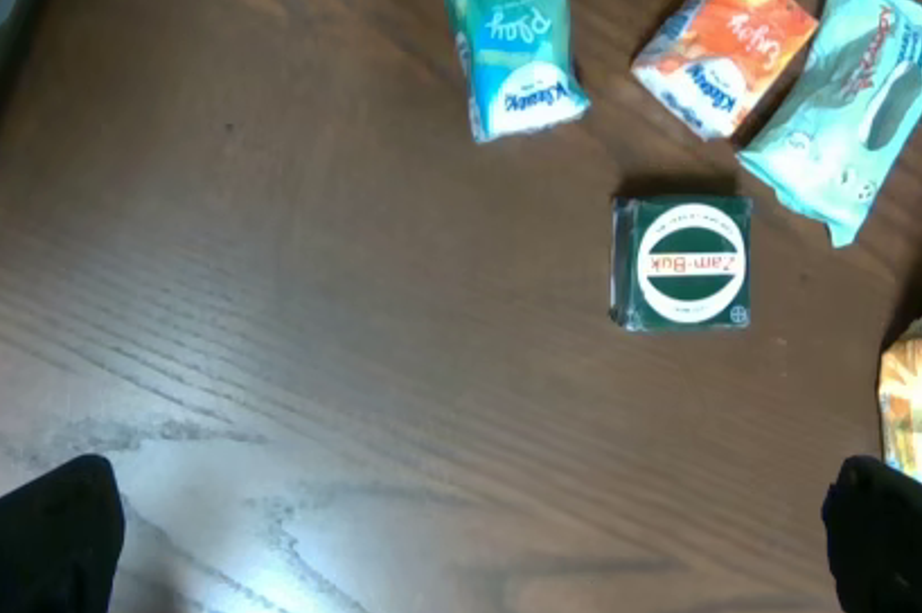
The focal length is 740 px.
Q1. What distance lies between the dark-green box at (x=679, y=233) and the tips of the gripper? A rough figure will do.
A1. My estimate: 27 centimeters.

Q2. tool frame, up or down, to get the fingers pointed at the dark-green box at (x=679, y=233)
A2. Go down.

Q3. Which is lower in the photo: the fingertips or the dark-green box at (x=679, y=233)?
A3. In the photo, the fingertips appear lower than the dark-green box at (x=679, y=233).

